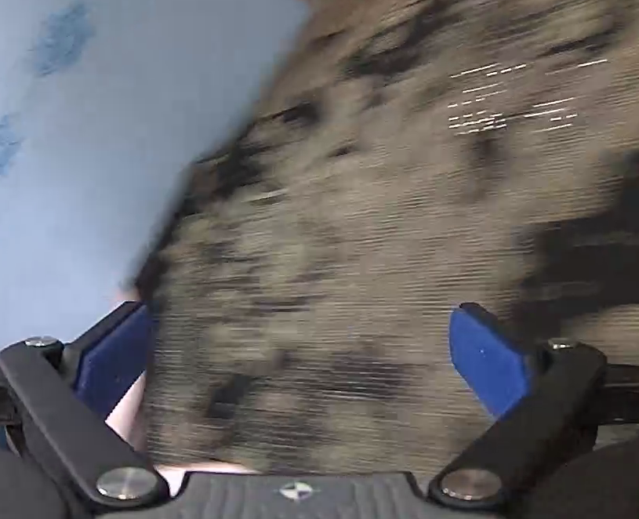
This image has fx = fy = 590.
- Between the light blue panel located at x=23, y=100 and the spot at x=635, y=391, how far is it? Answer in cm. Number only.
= 41.6
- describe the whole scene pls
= A wrist-style view with two black gripper fingers with blue pads at the bottom, open with nothing clearly held between them. Behind them is a blurry, mottled tan and black surface that looks like fabric or a rug. A pale blue area with a couple of darker blue patches fills the upper left.
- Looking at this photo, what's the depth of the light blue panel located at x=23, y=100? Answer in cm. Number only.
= 37.7
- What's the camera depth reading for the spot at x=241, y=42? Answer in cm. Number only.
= 42.6
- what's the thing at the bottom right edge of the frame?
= It's one of the gripper's fingers, black with a blue pad on its inner side.
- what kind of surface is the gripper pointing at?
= mottled tan and black, maybe a rug or fabric
